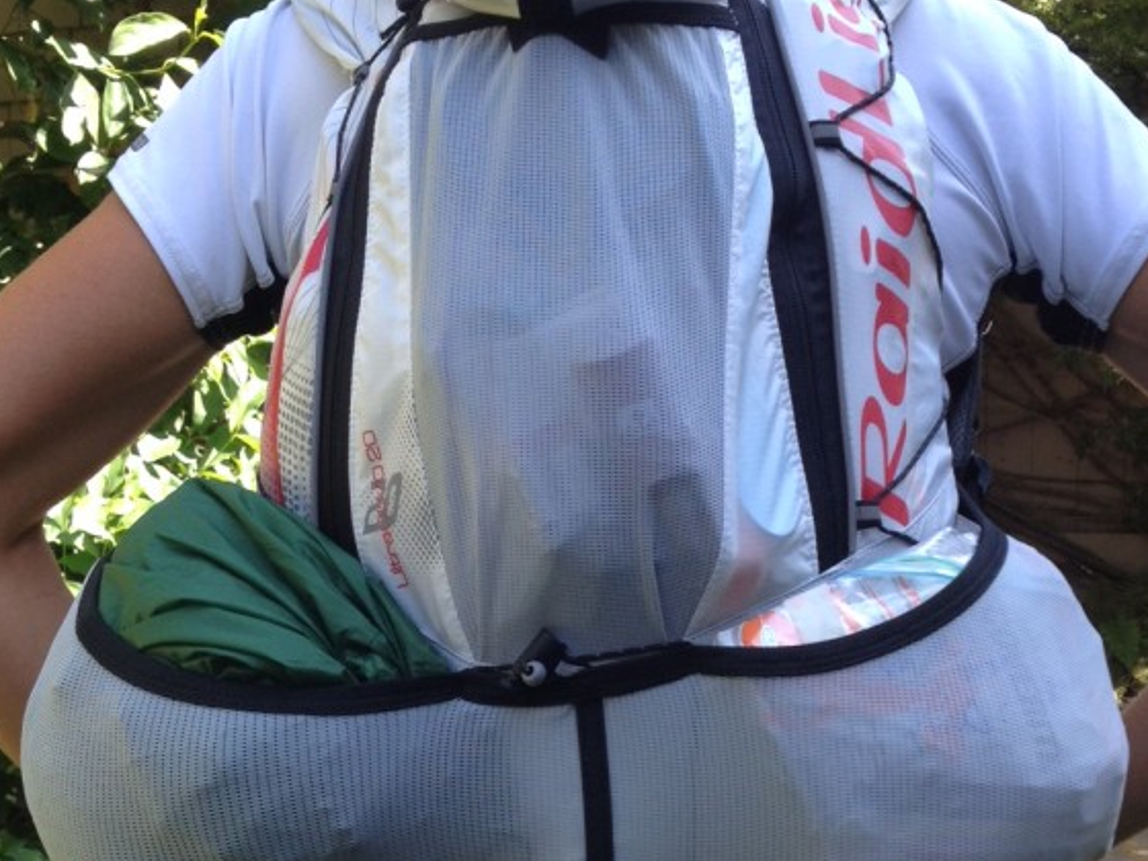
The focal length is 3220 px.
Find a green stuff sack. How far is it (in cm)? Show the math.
Location: (255, 599)
Edges: (115, 552), (443, 657)
Apparent size = √((443 − 115)² + (657 − 552)²) = 344 px
Actual size ≈ 14.0 cm
Distance from the camera = focal length × actual size / apparent size = 3220 × 14.0 / 344 = 131.0 cm
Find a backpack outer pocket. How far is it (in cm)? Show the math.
Location: (519, 794)
Edges: (39, 827), (1122, 759)
Apparent size = √((1122 − 39)² + (827 − 759)²) = 1085 px
Actual size ≈ 43.6 cm
Distance from the camera = focal length × actual size / apparent size = 3220 × 43.6 / 1085 = 129.4 cm
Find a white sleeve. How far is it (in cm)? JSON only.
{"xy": [1030, 169], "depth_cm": 141.9}
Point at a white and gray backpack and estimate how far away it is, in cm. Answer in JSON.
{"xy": [605, 505], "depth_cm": 127.0}
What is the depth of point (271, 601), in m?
1.30
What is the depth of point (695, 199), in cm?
128.9
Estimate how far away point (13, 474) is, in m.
1.47
